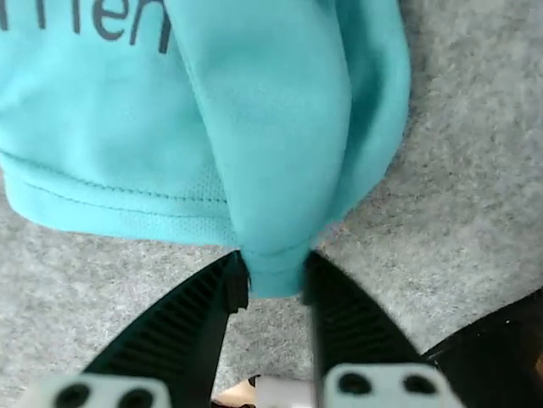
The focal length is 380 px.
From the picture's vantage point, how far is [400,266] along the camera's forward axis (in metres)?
0.17

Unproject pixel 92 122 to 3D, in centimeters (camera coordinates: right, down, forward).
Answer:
(-5.3, -2.4, 12.1)

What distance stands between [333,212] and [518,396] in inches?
4.54

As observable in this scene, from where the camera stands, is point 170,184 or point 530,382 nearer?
point 170,184

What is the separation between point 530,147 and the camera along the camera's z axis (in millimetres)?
140

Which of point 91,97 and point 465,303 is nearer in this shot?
point 91,97

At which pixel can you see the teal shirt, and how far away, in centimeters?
[271, 127], 10.7 centimeters

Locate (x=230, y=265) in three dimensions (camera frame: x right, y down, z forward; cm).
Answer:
(-1.0, 2.1, 12.3)

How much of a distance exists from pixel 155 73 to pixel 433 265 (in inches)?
5.28

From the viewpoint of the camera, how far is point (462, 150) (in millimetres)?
141

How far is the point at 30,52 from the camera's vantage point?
0.11 metres

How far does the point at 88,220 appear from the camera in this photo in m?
0.13

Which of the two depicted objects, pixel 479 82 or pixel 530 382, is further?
pixel 530 382

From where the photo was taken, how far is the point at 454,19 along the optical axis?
0.397ft

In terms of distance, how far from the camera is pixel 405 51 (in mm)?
110

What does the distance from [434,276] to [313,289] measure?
0.282 feet

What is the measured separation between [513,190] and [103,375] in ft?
0.50

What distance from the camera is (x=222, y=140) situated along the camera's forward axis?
10.9cm
